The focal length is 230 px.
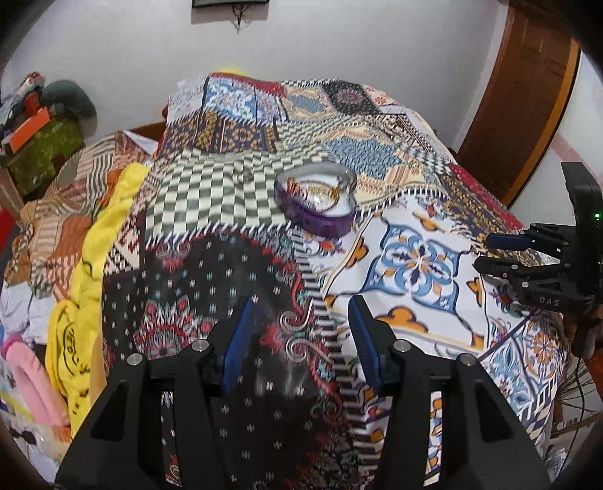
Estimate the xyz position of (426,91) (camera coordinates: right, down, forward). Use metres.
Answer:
(0.964, -1.177, 1.326)

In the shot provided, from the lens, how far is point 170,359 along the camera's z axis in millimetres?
68

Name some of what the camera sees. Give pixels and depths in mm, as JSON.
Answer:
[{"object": "patchwork bedspread", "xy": [414, 261], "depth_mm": 191}, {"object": "jewelry tin", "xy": [316, 202], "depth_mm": 256}]

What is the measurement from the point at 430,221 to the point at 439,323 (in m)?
0.13

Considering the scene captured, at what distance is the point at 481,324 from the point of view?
13.1cm

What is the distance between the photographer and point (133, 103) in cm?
91.6

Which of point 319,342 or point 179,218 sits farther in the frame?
point 179,218

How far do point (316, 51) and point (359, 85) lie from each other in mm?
665

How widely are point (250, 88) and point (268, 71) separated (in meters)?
0.80

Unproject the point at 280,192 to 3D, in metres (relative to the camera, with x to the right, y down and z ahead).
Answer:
(-0.024, -0.057, 0.254)

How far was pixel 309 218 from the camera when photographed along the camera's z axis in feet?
0.79

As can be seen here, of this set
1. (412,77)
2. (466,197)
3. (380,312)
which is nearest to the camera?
(380,312)

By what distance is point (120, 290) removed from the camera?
0.645 feet

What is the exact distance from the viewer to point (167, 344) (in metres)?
0.15

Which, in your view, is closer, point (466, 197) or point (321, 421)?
point (321, 421)

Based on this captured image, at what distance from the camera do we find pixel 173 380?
0.198 ft

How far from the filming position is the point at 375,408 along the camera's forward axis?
0.11 meters

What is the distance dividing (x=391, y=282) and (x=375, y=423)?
4.38 inches
